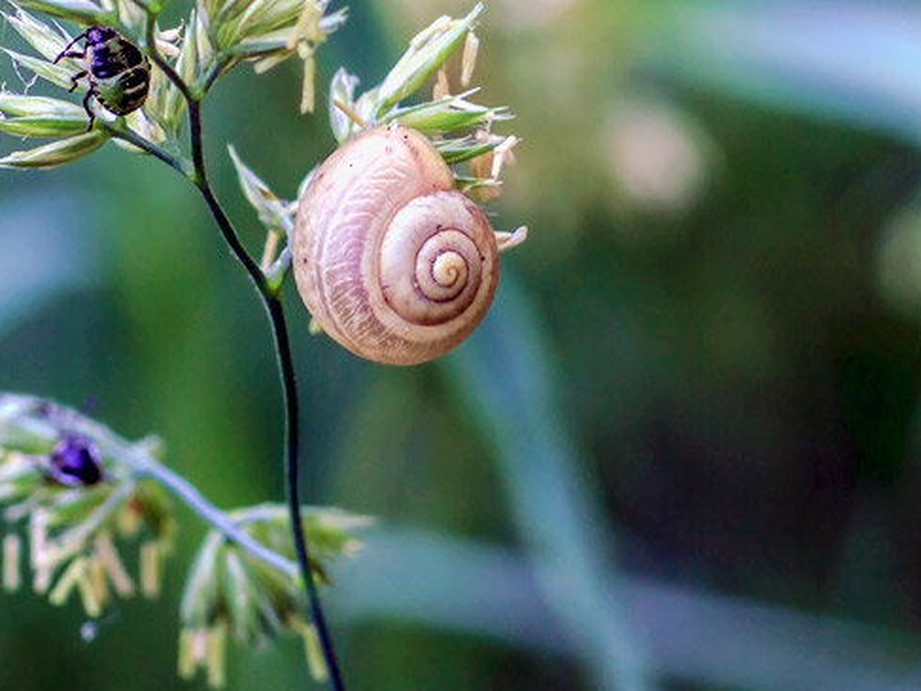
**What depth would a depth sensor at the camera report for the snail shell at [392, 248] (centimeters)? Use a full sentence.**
The snail shell at [392, 248] lies at roughly 15.3 centimeters from the camera.

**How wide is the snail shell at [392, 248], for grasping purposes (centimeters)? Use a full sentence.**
A gripper closing on the snail shell at [392, 248] needs an opening of about 1.3 centimeters.

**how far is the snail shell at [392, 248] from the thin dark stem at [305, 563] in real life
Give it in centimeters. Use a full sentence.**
The distance of the thin dark stem at [305, 563] from the snail shell at [392, 248] is about 2.1 centimeters.

